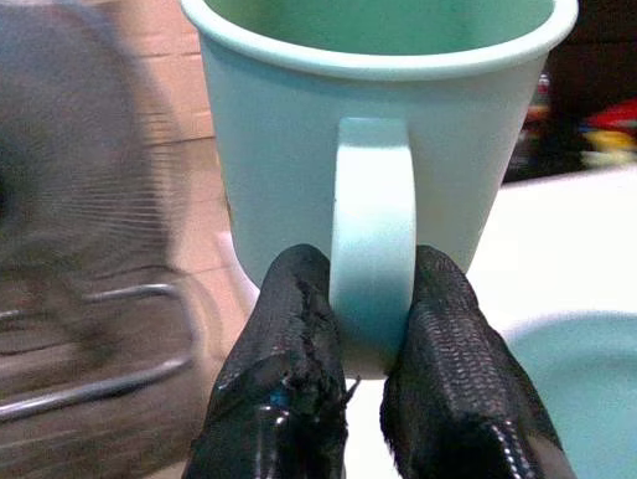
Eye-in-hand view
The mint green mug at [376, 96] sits 8 cm from the camera.
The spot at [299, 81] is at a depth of 9 cm.
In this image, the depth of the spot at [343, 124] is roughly 9 cm.
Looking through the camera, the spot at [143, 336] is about 75 cm away.
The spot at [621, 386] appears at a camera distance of 28 cm.
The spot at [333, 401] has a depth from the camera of 6 cm.
